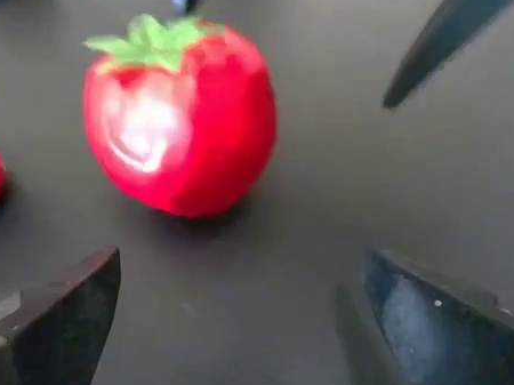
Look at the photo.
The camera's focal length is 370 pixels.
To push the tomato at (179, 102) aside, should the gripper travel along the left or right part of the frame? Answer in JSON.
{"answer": "left"}
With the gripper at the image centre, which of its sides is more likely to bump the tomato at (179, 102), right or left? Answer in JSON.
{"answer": "left"}
